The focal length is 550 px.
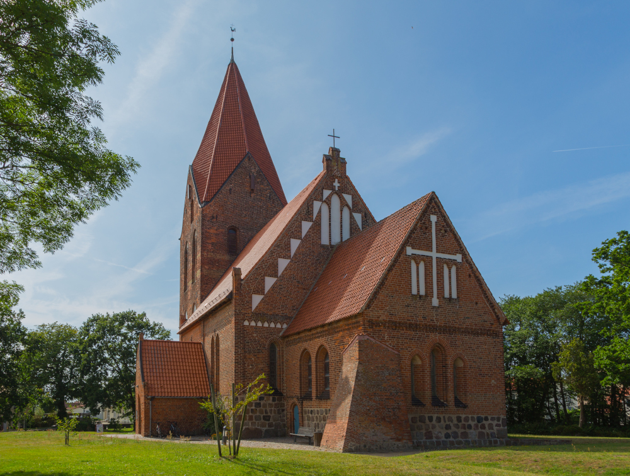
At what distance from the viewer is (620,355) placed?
947 inches

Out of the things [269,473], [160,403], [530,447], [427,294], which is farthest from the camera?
[160,403]

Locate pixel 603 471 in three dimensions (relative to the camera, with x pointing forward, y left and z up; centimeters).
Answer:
(1067, -554, -449)

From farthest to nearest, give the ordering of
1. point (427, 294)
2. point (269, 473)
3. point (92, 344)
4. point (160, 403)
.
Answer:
point (92, 344)
point (160, 403)
point (427, 294)
point (269, 473)

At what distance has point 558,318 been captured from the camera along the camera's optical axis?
117 feet

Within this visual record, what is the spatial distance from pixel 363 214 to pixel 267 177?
9.11m

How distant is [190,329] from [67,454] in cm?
1455

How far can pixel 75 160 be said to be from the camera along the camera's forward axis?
11.3 meters

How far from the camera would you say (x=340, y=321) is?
17.0 m

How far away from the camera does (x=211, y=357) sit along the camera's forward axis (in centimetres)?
2347

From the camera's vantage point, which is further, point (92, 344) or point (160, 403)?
point (92, 344)

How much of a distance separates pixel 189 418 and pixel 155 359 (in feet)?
10.1

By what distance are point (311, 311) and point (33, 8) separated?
42.1ft

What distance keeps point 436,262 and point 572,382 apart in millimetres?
16101

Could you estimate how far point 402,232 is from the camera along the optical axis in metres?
17.8

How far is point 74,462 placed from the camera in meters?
11.6

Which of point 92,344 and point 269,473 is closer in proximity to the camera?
point 269,473

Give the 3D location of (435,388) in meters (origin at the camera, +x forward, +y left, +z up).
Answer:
(17.00, -3.68, -4.60)

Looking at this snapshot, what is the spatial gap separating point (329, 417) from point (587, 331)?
82.5 ft

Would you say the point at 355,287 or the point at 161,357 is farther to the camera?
the point at 161,357

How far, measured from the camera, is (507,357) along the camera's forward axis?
35.6 metres

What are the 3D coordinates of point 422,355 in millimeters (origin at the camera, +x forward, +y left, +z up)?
(16766, -3245, -3550)

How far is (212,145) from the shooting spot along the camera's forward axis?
32000 mm
